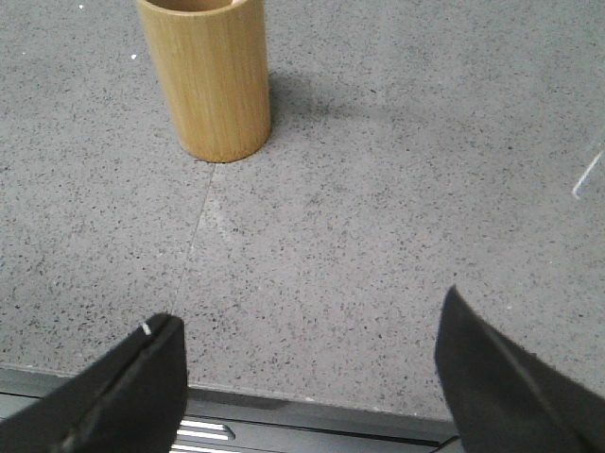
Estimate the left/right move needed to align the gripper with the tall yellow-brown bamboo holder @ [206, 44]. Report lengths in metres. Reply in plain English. Seen from the wrist camera, the tall yellow-brown bamboo holder @ [206, 44] is offset from the fingertips by 0.061m to the left.
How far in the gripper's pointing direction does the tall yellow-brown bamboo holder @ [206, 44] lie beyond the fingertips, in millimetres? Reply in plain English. Depth-wise, along the approach, the tall yellow-brown bamboo holder @ [206, 44] lies in front of the fingers by 204mm.
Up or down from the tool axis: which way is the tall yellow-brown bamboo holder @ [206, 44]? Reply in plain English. In the end effector's frame, the vertical direction toward the tall yellow-brown bamboo holder @ [206, 44] is up.
